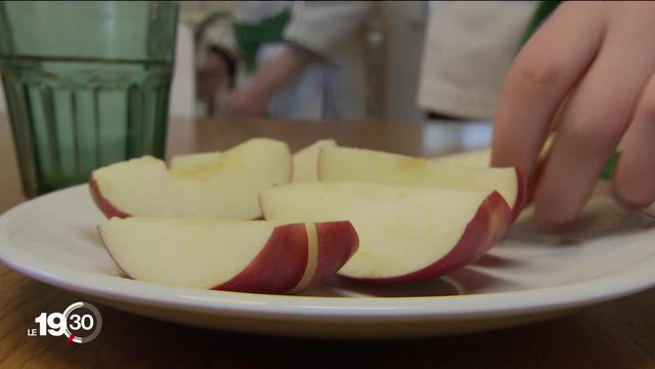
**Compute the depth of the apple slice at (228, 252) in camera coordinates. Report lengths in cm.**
31.7 cm

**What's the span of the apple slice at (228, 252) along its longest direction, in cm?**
6.5 cm

